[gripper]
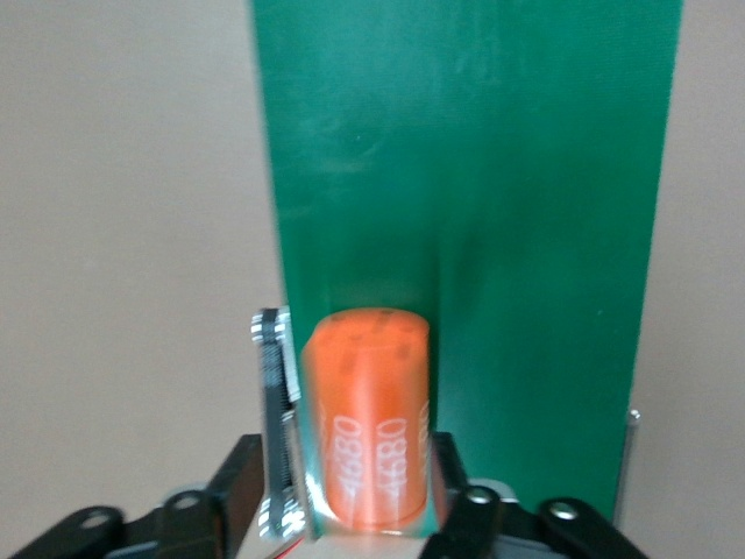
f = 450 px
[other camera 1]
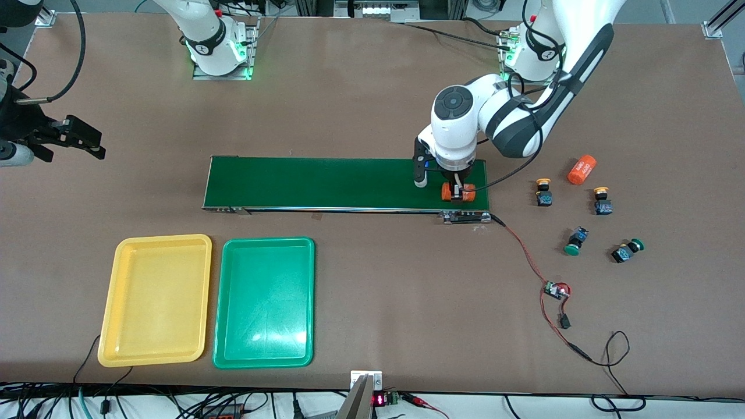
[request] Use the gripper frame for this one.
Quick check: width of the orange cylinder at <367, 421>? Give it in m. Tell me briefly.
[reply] 0.037 metres or so.
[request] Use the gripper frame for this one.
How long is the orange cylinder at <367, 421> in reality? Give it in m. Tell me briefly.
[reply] Around 0.074 metres long.
